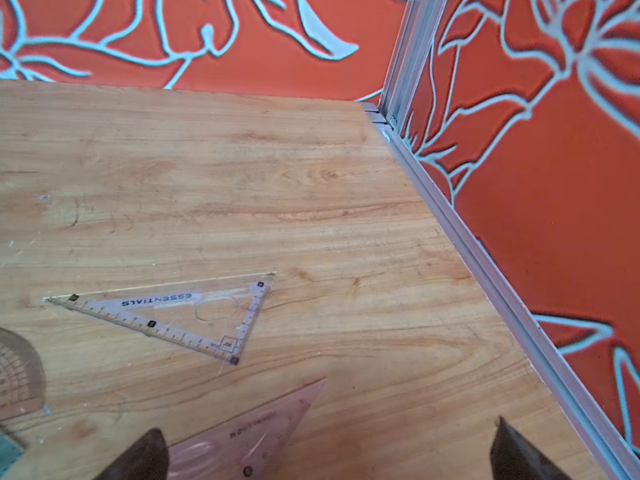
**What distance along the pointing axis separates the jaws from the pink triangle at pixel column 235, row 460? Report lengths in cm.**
3.8 cm.

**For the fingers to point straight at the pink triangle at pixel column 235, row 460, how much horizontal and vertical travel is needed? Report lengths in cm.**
4.6 cm to the left; 6.4 cm down.

